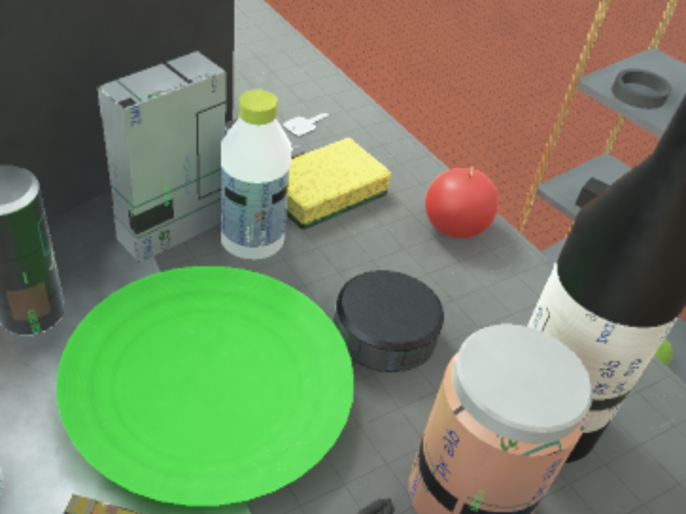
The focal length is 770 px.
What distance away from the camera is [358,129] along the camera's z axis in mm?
840

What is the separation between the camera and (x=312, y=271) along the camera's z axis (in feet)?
2.219

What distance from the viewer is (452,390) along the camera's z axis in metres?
0.444

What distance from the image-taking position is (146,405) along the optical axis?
0.547 metres

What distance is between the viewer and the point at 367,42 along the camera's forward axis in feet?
8.397

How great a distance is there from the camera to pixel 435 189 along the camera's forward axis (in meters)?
0.702

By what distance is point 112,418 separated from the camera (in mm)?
530

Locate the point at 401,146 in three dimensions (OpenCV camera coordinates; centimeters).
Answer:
(6.1, -11.7, 82.6)

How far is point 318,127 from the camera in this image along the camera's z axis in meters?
0.835

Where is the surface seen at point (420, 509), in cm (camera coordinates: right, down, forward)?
(5.1, 16.6, 50.9)

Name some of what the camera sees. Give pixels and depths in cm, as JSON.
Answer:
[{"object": "can", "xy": [388, 320], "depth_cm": 59.8}, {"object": "plate", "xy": [205, 386], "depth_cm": 56.6}]
